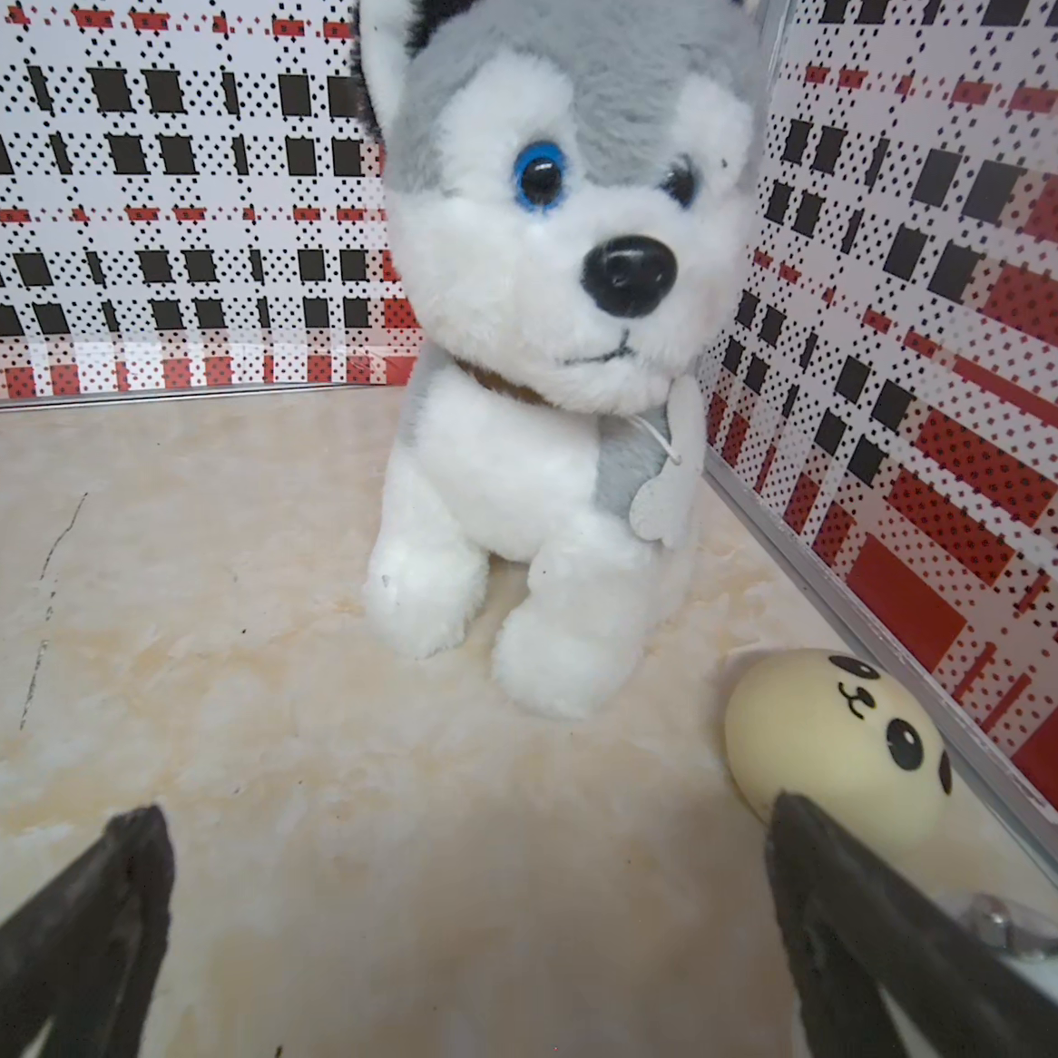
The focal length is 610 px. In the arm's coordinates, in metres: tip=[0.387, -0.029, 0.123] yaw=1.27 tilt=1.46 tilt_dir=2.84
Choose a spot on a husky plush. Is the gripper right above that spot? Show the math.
Husky plush: pixel (568, 95)
Going straight down, the gripper lands: below the image
Offset right in the image ≈ 0.021 m
Offset up in the image ≈ 0.120 m
Image right, in the arm's axes = (cos(yaw), sin(yaw)) = (cos(1.27), sin(1.27)) = (0.296, 0.955)
Image up, in the arm's axes = (-sin(yaw), cos(yaw)) = (-0.955, 0.296)
Move = offset right * image right + offset up * image up = 0.021 * (0.296, 0.955) + 0.120 * (-0.955, 0.296) = (-0.108, 0.056) m
Goal = tip + move = (0.387, -0.029) + (-0.108, 0.056) = (0.279, 0.027) m
Distance to move = sqrt((-0.108)^2 + 0.056^2) = 0.122 m
Lined up (within 0.02 m)? 0.122 >= 0.02, so no
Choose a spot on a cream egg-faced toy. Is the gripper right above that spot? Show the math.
Cream egg-faced toy: pixel (828, 734)
Going straight down, the gripper lands: below the image
Offset right in the image ≈ 0.118 m
Offset up in the image ≈ 0.076 m
Image right, in the arm's axes = (cos(yaw), sin(yaw)) = (cos(1.27), sin(1.27)) = (0.296, 0.955)
Image up, in the arm's axes = (-sin(yaw), cos(yaw)) = (-0.955, 0.296)
Move = offset right * image right + offset up * image up = 0.118 * (0.296, 0.955) + 0.076 * (-0.955, 0.296) = (-0.038, 0.135) m
Goal = tip + move = (0.387, -0.029) + (-0.038, 0.135) = (0.349, 0.106) m
Distance to move = sqrt((-0.038)^2 + 0.135^2) = 0.140 m
Lined up (within 0.02 m)? 0.140 >= 0.02, so no
